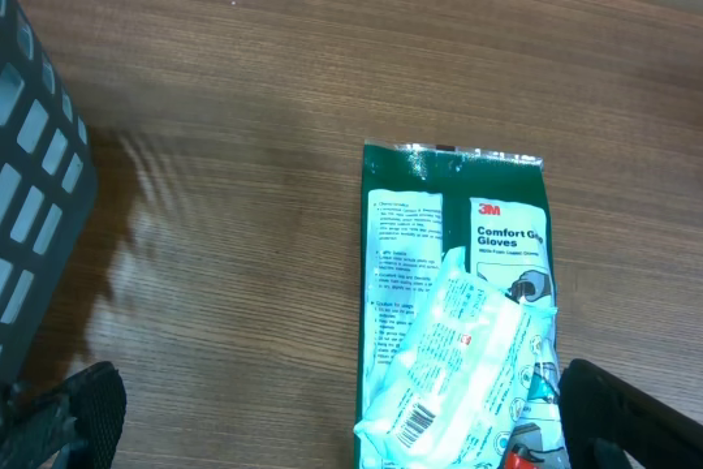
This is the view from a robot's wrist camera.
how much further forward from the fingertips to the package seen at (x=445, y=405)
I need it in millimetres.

91

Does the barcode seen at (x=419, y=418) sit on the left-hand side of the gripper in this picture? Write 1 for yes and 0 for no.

0

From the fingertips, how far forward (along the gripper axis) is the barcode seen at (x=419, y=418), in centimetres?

8.8

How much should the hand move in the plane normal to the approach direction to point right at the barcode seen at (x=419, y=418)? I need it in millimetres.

right: 40, down: 114

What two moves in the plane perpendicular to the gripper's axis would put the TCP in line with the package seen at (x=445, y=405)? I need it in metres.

right: 0.054, down: 0.108

